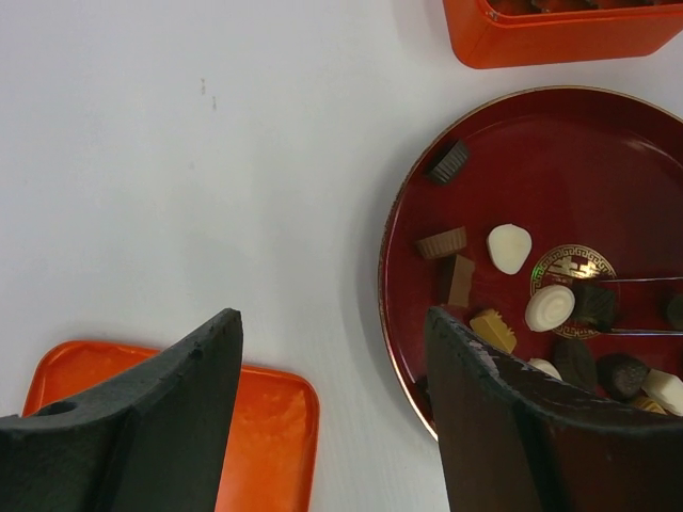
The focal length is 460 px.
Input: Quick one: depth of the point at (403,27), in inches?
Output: 14.4 in
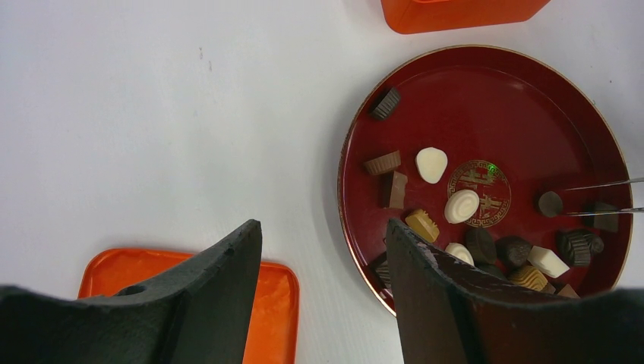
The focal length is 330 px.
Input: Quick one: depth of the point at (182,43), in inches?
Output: 12.8 in
